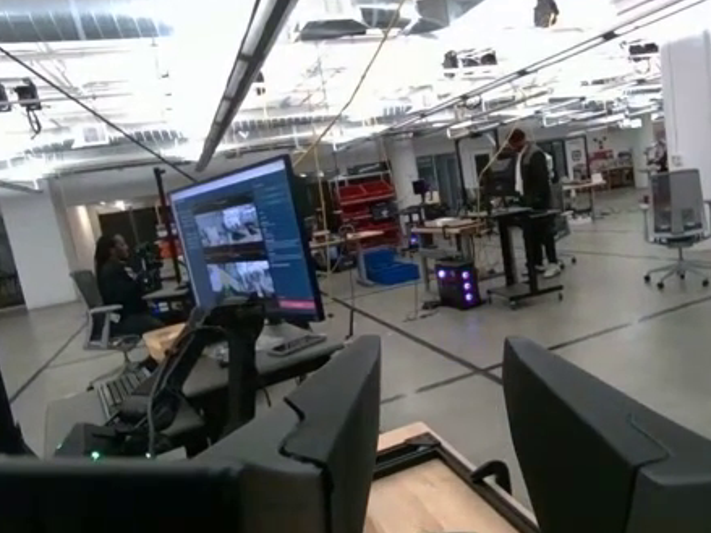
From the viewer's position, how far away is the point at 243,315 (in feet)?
3.17

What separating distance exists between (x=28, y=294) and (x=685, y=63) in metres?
7.14

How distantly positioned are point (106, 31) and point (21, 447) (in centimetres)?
326.5

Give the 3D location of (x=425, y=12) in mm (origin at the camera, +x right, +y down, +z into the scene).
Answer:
(549, -1989, 4063)

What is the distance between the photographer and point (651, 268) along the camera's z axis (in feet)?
18.13

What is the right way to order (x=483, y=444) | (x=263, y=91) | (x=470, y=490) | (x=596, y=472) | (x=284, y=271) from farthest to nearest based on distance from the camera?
(x=263, y=91)
(x=483, y=444)
(x=284, y=271)
(x=470, y=490)
(x=596, y=472)

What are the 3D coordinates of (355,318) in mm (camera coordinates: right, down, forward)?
(10, 539, 5485)

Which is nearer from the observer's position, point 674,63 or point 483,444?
point 483,444

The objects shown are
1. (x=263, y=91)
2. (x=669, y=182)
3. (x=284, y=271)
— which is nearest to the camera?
(x=284, y=271)

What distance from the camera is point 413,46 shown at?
5.44 m

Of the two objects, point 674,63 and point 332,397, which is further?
point 674,63

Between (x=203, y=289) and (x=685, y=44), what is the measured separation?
5.42 m

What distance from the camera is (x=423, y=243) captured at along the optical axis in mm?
6143

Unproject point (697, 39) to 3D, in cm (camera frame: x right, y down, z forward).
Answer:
(333.8, -221.7, 486.0)

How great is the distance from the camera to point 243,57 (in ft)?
10.74

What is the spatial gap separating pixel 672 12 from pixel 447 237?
2.99 m

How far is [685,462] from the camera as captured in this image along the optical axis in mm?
56

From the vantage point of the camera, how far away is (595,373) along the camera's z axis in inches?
133.06

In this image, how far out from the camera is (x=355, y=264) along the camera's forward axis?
658.1 cm

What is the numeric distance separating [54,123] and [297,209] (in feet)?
16.47

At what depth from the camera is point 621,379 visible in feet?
10.56

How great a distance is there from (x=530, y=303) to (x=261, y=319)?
4.47m

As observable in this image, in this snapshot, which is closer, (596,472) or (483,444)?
(596,472)
